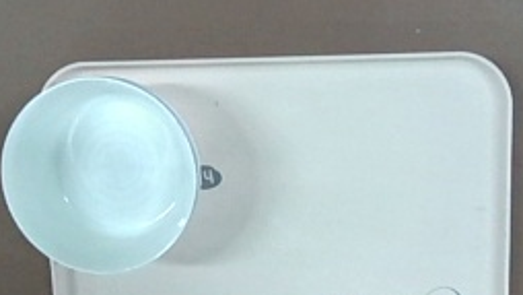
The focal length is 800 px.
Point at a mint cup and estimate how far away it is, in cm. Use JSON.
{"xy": [97, 159], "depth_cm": 52.1}
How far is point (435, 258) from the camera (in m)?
0.533
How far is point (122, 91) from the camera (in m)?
0.489
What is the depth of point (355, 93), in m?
0.518
